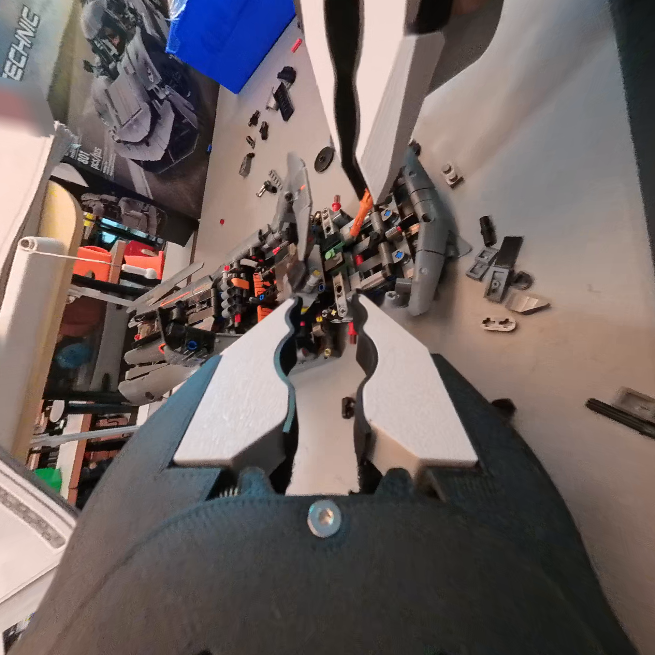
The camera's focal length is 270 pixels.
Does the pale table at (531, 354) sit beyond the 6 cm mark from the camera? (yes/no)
yes

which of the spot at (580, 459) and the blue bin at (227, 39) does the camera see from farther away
the blue bin at (227, 39)

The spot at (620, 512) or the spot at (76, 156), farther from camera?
the spot at (76, 156)

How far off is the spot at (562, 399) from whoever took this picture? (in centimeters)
about 11.7 cm

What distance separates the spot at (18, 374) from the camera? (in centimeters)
about 22.0 cm

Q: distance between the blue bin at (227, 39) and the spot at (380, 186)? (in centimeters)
about 44.3 cm

